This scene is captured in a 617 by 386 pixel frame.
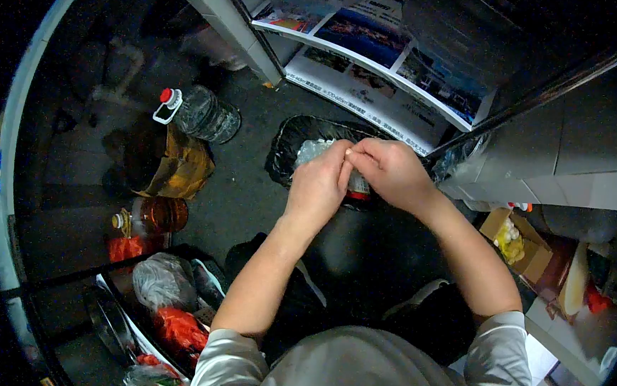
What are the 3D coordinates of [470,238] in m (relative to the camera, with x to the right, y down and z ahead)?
(0.201, 0.055, 0.214)

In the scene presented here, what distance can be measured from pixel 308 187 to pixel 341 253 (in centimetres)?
48.3

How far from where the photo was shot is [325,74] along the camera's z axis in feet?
2.228

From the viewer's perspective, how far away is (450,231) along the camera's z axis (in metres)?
0.226

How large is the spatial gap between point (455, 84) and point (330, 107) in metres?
0.452

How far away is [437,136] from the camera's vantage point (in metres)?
0.590

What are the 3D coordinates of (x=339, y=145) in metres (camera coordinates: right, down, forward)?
(0.043, -0.065, 0.295)

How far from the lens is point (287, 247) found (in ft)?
0.931

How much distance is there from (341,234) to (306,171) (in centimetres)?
45.7

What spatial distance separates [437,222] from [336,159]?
0.155m

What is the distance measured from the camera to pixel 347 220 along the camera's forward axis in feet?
2.269

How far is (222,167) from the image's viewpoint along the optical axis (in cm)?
82.6

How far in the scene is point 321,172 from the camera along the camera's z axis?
280mm

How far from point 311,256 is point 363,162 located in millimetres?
520

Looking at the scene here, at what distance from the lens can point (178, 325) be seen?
44.0 cm

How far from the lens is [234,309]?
271 millimetres

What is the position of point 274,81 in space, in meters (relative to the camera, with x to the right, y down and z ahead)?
(-0.135, -0.423, 0.749)
